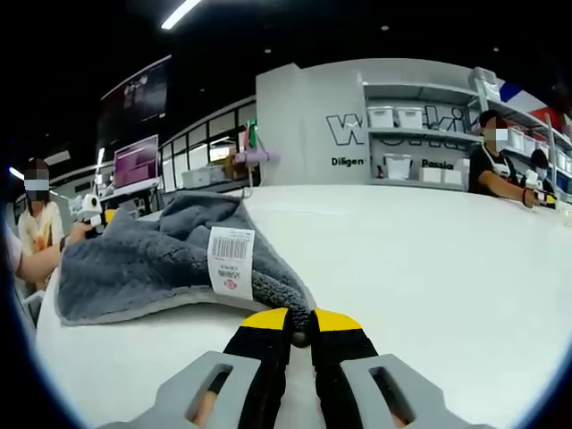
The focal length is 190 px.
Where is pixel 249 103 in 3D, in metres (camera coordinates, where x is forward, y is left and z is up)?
(3.427, 1.031, 2.653)

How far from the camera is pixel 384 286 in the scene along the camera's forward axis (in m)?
0.156

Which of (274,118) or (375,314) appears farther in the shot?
(274,118)

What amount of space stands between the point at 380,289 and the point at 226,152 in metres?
4.637

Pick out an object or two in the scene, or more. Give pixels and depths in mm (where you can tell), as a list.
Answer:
- white worktop (429, 259): 184 mm
- towel (169, 254)

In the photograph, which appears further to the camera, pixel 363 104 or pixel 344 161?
pixel 344 161

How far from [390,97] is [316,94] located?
3.606 ft

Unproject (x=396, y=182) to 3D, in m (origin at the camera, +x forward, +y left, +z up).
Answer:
(1.858, -1.101, 0.463)

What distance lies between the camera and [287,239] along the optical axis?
0.946 feet

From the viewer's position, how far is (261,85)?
8.137 feet

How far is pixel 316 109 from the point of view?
2.450 m

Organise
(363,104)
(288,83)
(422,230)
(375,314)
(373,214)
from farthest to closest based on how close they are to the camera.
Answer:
(288,83) > (363,104) > (373,214) > (422,230) > (375,314)

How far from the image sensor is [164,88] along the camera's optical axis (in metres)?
0.523

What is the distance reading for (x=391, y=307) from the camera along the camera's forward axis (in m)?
0.127

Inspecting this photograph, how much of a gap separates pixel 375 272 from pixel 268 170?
113.85 inches

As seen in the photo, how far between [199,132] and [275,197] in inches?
196.95

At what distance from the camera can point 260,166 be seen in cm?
289.5

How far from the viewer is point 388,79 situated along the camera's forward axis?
188.4 centimetres
